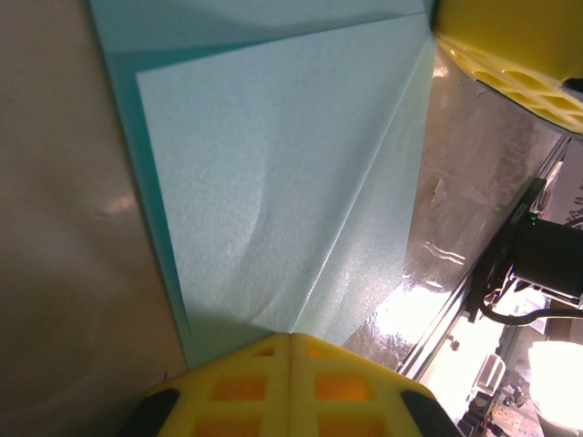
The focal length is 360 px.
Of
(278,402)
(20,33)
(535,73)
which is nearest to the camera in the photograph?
(20,33)

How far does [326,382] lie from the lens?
72 millimetres

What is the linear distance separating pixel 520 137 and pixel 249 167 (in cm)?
25.7

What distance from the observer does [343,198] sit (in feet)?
0.311

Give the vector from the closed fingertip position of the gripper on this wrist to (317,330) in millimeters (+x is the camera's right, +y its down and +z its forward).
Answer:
(9, -1, 15)

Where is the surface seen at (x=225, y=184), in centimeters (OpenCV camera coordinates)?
(-1.1, -0.7, 6.3)

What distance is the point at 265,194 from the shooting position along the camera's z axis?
71mm

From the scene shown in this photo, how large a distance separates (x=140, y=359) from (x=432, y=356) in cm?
25.5

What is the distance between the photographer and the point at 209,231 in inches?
2.51

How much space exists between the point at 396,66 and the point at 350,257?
0.180 ft

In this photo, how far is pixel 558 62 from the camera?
7.9 centimetres

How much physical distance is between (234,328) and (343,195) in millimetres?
43

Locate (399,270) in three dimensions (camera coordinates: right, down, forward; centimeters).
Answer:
(4.7, 2.0, 14.7)

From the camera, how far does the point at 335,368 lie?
0.073 meters

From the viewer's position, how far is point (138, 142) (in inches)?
1.92

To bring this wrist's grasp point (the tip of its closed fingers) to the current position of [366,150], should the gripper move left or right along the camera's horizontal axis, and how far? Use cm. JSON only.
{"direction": "right", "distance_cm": 2.1}

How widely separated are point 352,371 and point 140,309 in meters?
0.043

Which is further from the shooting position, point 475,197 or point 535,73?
point 475,197

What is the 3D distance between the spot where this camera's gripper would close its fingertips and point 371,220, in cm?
4.7

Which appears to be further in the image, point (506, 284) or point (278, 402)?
point (506, 284)

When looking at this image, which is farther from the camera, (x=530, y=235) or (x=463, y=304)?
(x=530, y=235)

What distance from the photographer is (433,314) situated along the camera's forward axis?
0.735ft

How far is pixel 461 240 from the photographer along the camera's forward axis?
21.3 centimetres

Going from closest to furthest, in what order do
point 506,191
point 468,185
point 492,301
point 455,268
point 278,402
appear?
point 278,402
point 468,185
point 455,268
point 506,191
point 492,301

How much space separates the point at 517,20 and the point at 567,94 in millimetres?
21

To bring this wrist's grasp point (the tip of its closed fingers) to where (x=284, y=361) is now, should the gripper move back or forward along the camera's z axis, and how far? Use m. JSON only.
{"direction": "back", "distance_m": 0.019}

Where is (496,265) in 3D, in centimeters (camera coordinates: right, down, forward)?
(18.2, 3.8, 30.6)
